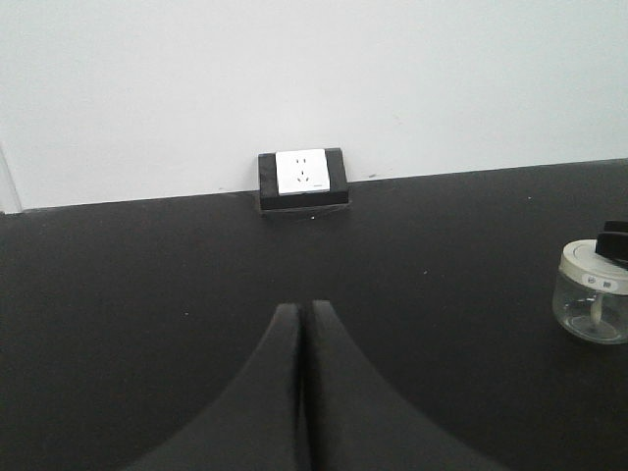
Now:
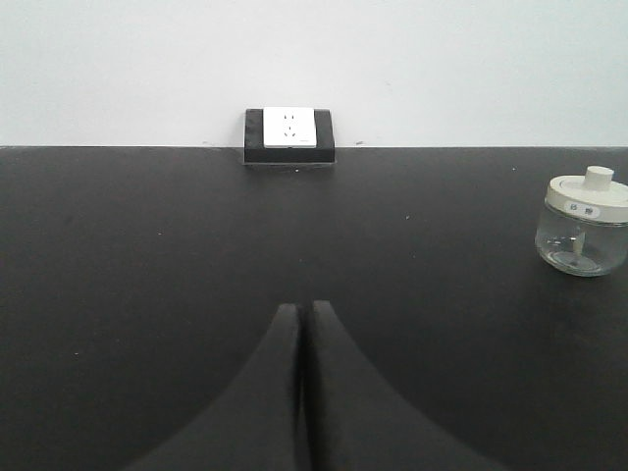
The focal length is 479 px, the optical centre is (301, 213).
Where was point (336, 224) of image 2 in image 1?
[354, 286]
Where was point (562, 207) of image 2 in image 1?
[579, 279]
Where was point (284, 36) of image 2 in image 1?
[290, 82]
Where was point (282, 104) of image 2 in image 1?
[293, 148]
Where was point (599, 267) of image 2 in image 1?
[618, 334]
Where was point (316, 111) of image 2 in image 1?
[327, 151]
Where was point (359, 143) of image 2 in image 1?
[372, 176]
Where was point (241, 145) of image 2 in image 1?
[257, 190]
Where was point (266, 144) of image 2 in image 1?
[281, 192]
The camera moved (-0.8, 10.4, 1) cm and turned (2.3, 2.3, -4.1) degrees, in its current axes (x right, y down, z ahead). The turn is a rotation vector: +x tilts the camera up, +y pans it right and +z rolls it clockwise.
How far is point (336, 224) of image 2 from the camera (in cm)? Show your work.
In image 1: (354, 286)
Lens distortion: small
Corrected for the turn = (354, 286) rotated by (-2.3, -2.3, 4.1) degrees = (329, 308)
Shift in y = 308 - 224 = 84 px
Pixels from centre = 308 - 213 = 95 px
Depth = (focal length * move down - pixels from centre * move ahead) / shift = (479 * 10.4 - 95 * 1) / 84 = (4981.6 - 95) / 84 = 4886.6 / 84 = 58.2 cm
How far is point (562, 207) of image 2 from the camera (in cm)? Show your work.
In image 1: (579, 279)
Lens distortion: small
Corrected for the turn = (579, 279) rotated by (-2.3, -2.3, 4.1) degrees = (550, 316)
Shift in y = 316 - 207 = 109 px
Pixels from centre = 316 - 213 = 103 px
Depth = (focal length * move down - pixels from centre * move ahead) / shift = (479 * 10.4 - 103 * 1) / 109 = (4981.6 - 103) / 109 = 4878.6 / 109 = 44.8 cm
